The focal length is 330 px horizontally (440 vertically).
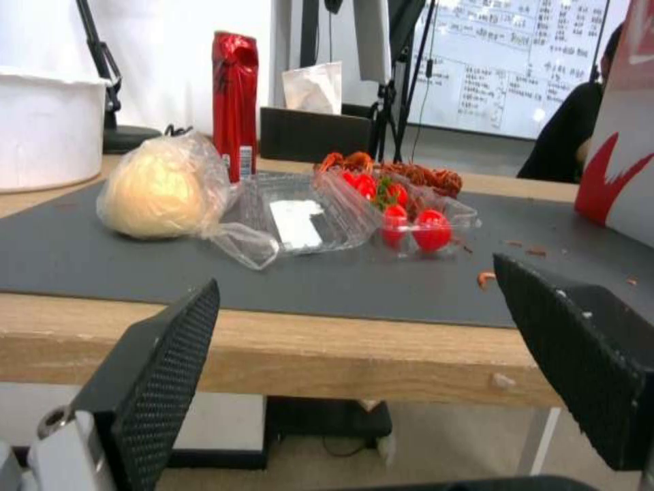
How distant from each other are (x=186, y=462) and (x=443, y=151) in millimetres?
2487

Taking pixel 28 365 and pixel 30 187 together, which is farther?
pixel 30 187

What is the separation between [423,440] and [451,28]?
211.1cm

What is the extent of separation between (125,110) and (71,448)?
83.7cm

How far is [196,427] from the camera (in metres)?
1.029

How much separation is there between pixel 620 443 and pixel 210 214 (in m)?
0.269

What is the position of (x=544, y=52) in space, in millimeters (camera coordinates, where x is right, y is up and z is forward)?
(1617, 1080, 2414)

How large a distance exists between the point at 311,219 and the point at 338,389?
0.557 feet

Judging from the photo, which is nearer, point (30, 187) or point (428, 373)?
point (428, 373)

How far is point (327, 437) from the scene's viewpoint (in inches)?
46.59

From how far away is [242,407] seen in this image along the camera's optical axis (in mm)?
1012

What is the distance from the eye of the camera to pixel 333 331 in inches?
7.55

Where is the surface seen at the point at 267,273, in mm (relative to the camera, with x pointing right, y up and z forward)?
(-42, -14, 243)

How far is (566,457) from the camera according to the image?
1.105 meters

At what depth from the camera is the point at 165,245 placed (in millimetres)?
266

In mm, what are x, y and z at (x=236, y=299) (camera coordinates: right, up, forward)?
(-56, -24, 209)

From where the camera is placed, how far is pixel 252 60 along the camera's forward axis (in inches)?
16.30

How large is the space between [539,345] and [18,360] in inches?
9.17

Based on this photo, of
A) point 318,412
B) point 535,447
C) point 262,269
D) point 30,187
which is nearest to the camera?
point 262,269

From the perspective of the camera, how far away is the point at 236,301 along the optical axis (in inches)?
8.17

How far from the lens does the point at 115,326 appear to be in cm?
17.8

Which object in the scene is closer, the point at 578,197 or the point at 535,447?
the point at 578,197

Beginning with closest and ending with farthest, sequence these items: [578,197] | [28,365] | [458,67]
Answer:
[28,365] → [578,197] → [458,67]
